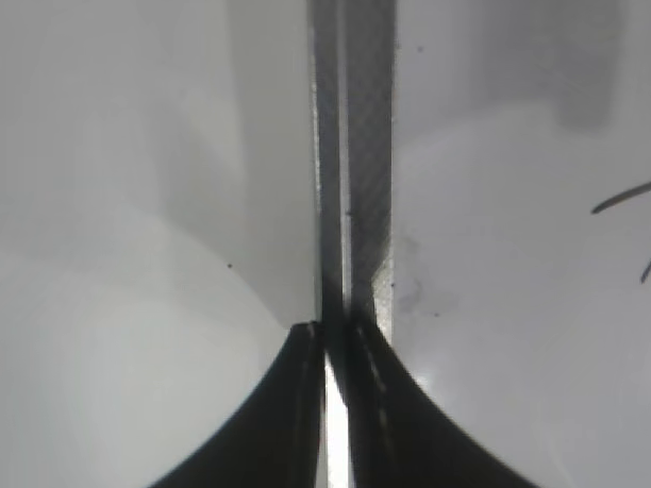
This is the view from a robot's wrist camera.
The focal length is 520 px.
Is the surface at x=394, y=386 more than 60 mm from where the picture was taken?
Yes.
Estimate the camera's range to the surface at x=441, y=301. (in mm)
The depth is 137 mm.
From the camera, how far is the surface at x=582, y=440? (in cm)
16.4 cm.
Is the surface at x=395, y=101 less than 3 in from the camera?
No.
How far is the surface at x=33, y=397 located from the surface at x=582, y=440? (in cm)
Looks like 16.5 cm.
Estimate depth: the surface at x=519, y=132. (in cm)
About 12.7 cm from the camera.
